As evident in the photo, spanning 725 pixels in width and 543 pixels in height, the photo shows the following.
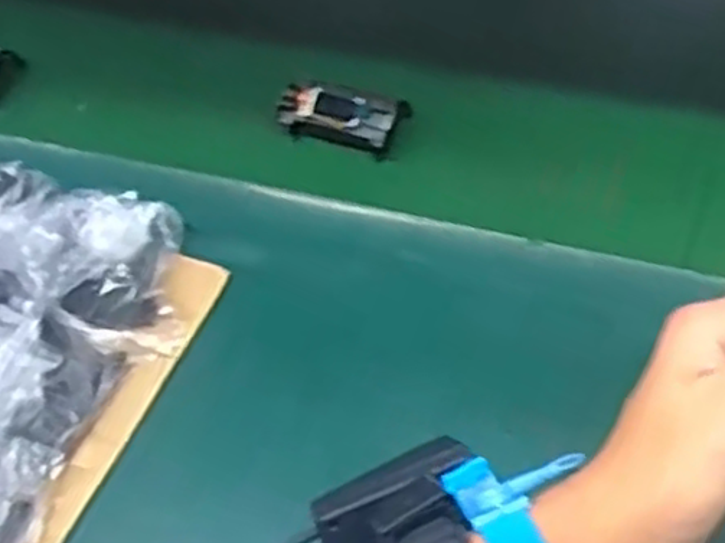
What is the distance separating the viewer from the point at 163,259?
503 mm

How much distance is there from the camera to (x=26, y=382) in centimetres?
45.3

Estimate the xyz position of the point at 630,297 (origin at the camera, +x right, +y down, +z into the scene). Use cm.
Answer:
(13.6, 1.3, 44.8)

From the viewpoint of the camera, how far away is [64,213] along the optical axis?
51.1cm

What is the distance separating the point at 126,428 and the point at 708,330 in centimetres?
28.1

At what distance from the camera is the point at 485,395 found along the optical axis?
45.3 centimetres

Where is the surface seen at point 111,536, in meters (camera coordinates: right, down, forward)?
(-0.113, 0.124, 0.438)

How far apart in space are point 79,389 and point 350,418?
0.132m

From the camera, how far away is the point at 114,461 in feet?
1.492

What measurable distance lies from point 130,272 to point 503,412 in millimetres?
202

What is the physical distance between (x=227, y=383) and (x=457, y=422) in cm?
11.8

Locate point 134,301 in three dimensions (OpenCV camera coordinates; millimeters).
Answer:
(-111, 17, 486)

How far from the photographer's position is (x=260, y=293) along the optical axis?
49.6 cm

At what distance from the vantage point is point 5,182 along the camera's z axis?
527 millimetres

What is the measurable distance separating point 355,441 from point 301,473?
3.0cm

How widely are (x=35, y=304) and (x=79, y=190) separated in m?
0.075

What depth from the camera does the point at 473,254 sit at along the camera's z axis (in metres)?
0.480

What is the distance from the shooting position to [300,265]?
495mm
